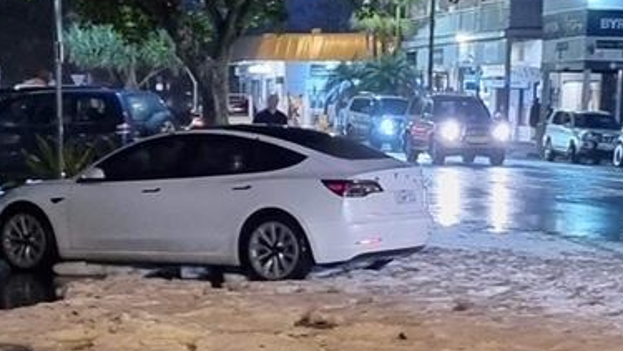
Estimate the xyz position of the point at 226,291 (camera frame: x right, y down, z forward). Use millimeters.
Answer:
(-761, 1045, 13217)

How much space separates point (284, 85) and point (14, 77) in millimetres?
14285

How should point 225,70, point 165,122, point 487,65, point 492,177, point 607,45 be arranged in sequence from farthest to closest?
1. point 487,65
2. point 607,45
3. point 492,177
4. point 165,122
5. point 225,70

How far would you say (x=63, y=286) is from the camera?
46.1ft

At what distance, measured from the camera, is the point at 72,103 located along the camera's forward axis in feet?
85.9

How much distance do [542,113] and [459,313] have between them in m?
46.4

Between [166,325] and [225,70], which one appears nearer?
[166,325]

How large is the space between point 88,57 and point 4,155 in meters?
45.0

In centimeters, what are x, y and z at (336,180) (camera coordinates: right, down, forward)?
(24, 5, 1402)

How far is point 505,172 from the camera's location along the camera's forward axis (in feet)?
122

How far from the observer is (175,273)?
15.1 m

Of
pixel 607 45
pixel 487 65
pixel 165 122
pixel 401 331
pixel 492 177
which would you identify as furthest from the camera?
pixel 487 65

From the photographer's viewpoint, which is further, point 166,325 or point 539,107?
point 539,107

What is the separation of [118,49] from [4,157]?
4450 cm

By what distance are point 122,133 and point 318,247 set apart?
12.4 metres

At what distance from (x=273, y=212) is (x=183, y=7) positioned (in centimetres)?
569

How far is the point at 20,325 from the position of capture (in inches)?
451

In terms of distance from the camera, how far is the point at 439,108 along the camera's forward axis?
41084 millimetres

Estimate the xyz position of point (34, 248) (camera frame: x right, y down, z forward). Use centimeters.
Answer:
(-294, 78, 1551)

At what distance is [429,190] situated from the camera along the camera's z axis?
2872cm

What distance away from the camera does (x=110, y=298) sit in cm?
1280

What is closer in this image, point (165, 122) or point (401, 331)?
point (401, 331)

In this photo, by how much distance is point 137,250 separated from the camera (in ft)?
49.0
